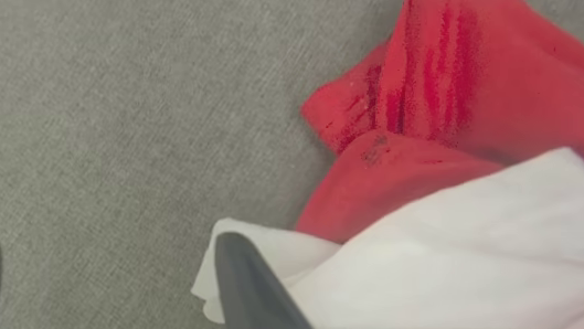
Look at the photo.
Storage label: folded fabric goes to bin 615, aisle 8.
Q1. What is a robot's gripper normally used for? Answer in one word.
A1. Grasping

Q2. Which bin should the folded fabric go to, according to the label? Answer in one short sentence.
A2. The folded fabric should go to bin 615.

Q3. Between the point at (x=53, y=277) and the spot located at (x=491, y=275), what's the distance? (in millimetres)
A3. 156 mm.

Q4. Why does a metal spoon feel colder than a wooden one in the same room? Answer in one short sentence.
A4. Metal conducts heat away from your hand faster than wood does.

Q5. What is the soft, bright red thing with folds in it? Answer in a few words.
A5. A piece of red fabric

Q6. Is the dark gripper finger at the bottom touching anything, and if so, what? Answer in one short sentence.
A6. It appears to be touching or right over the white fabric.

